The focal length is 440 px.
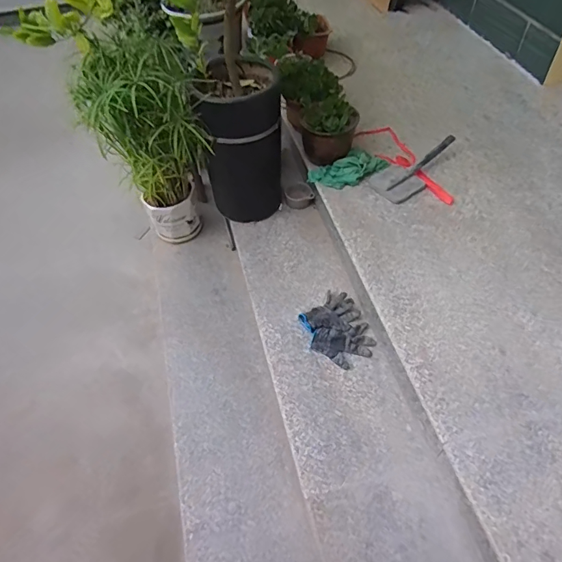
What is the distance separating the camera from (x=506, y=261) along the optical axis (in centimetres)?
129.5

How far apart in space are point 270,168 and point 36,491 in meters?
1.277

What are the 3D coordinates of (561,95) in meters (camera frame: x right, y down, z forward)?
(1.121, -0.741, 1.770)

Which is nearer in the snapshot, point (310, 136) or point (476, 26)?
point (310, 136)

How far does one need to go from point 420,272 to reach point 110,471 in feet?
3.687

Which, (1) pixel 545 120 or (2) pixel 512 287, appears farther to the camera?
(1) pixel 545 120

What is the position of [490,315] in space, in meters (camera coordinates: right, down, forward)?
(0.558, 0.091, 1.177)

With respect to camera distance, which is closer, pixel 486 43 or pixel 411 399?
pixel 411 399

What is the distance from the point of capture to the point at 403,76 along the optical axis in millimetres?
1952

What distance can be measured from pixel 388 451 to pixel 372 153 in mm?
1041

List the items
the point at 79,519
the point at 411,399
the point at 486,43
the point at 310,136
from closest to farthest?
the point at 411,399 < the point at 79,519 < the point at 310,136 < the point at 486,43

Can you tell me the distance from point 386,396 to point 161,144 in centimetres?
99.3

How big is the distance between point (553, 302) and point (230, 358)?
96.2cm

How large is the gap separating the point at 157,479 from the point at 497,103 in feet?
6.106

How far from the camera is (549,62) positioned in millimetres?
1811

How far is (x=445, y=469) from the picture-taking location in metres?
1.054

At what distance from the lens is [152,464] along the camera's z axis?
1369 millimetres

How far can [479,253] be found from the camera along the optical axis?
132.0cm

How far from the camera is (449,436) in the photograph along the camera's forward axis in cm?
97.8

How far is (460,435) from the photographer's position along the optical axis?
98.0 cm

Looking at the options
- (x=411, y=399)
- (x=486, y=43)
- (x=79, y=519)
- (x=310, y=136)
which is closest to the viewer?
(x=411, y=399)

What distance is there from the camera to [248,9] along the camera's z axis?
6.922 feet

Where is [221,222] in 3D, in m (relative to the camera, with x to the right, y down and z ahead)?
(-0.247, -0.242, 1.836)
